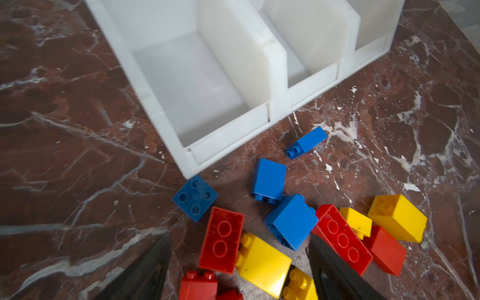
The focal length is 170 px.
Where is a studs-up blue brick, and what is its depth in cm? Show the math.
Pixel: (195, 196)
Opposite edges: (183, 186), (207, 208)
Span in the image = sqrt((207 - 183)^2 + (208 - 186)^2) = 33 px
Real span: about 3.1 cm
Depth = focal length * real span / span in the image = 170 * 3.1 / 33 = 16.0 cm
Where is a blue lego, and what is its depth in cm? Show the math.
Pixel: (269, 177)
Opposite edges: (253, 178), (284, 184)
Span in the image = sqrt((284 - 253)^2 + (184 - 178)^2) = 32 px
Real span: about 3.5 cm
Depth = focal length * real span / span in the image = 170 * 3.5 / 32 = 18.6 cm
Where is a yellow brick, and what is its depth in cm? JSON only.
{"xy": [262, 265], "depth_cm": 14.8}
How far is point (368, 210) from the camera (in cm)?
22.0
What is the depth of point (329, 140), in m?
0.239
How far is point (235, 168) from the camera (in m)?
0.200
